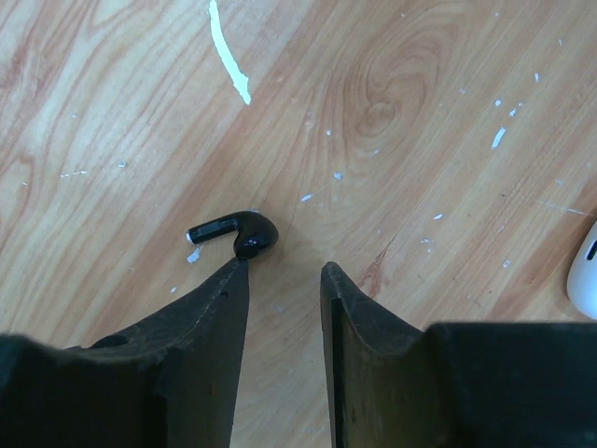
From the camera, how far is point (x=411, y=411)?
approx. 1.7 inches
Tell me how far into the scene point (x=46, y=260) sits, measured from the camera.
approx. 5.5 inches
How far is point (x=352, y=58) away from point (x=411, y=411)?
approx. 4.9 inches
Please tell me the depth of point (x=39, y=135) as seen from the camera.
approx. 5.1 inches
What's the range from the camera to point (x=286, y=211)?
approx. 5.9 inches
What's the depth of point (x=352, y=58) in this frame?
approx. 5.5 inches
Would you say point (x=454, y=186) sits under 10 inches away from the camera? (yes/no)
yes
Judge whether point (x=258, y=427) lies more than 20 inches away from the camera. (yes/no)
no
